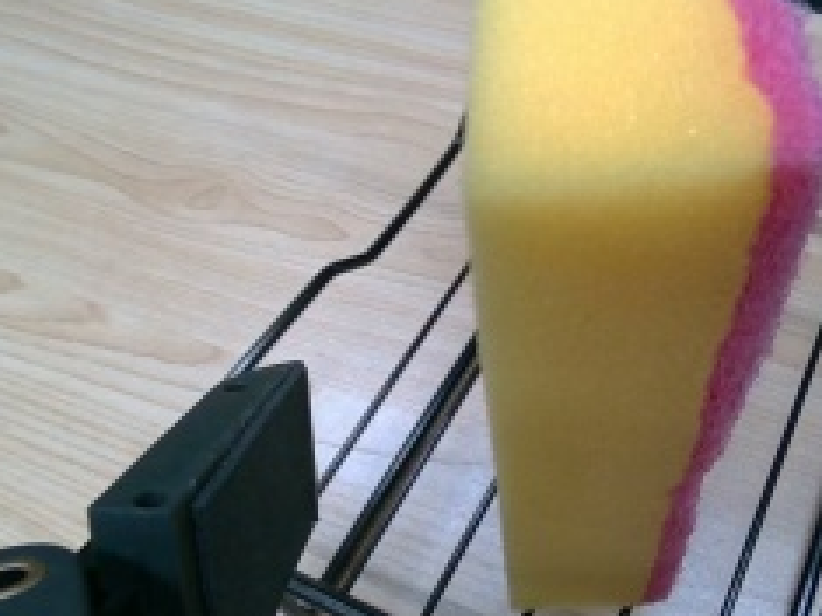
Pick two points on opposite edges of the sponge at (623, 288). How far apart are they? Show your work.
True size ≈ 2.8 cm
Opposite edges: (477, 288), (785, 288)
Size in the image = 785 - 477 = 308 px
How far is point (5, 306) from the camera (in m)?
0.250
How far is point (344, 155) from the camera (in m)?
0.281
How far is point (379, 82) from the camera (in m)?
0.304
